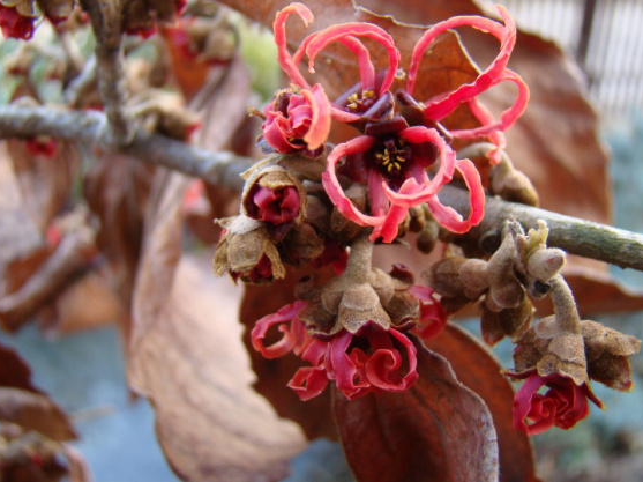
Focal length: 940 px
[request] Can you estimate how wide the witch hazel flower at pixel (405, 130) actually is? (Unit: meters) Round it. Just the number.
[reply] 0.02
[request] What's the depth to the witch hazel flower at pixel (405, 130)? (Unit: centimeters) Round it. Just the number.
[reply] 9
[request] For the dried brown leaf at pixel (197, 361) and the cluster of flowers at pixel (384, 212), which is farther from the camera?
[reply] dried brown leaf
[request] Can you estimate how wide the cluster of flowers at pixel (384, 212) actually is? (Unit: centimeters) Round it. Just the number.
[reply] 4
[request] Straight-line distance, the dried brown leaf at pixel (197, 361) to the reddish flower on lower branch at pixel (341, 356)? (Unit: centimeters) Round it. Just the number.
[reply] 6
